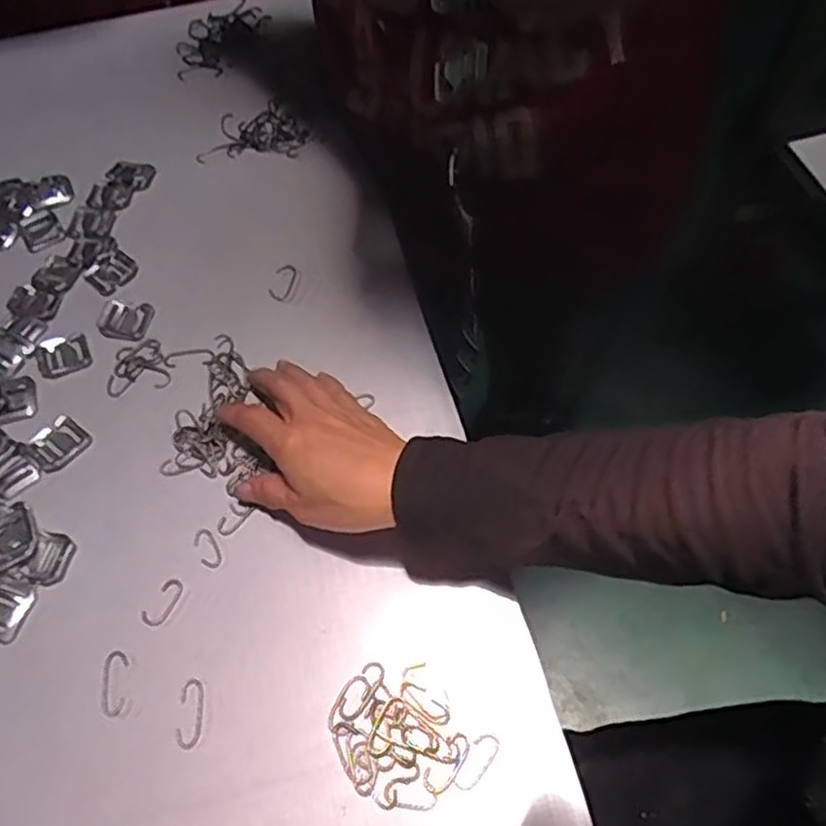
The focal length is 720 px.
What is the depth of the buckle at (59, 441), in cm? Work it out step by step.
Opposite edges: (36, 462), (82, 427)
Physical size ≈ 3.8 cm
Size in the image = √((82 - 36)² + (462 - 427)²) = 58 px
Depth = focal length × physical size / size in the image = 720 × 3.8 / 58 = 47.2 cm
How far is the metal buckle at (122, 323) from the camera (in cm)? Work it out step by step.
Opposite edges: (98, 320), (151, 320)
Physical size ≈ 3.8 cm
Size in the image = 151 - 98 = 53 px
Depth = focal length × physical size / size in the image = 720 × 3.8 / 53 = 51.6 cm
